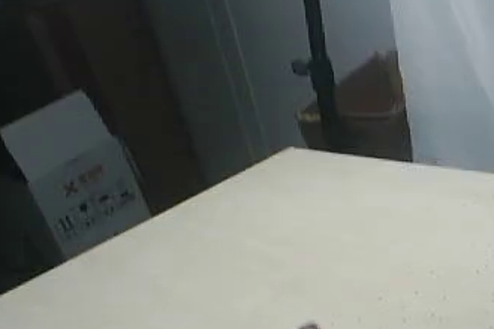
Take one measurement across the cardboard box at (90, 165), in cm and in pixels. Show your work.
True size ≈ 20.9 cm
Edge pixels: (32, 194), (124, 149)
Size in the image = √((124 − 32)² + (194 − 149)²) = 102 px
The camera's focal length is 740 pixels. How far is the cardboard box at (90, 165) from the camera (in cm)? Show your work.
Distance = focal length × true size ÷ size in the image = 740 × 20.9 ÷ 102 = 151.6 cm
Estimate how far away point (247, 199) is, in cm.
74.3
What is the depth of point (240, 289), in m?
0.572
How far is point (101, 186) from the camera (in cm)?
146.0
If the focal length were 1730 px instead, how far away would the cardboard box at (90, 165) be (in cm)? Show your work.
Distance = focal length × true size ÷ size in the image = 1730 × 20.9 ÷ 102 = 354.5 cm
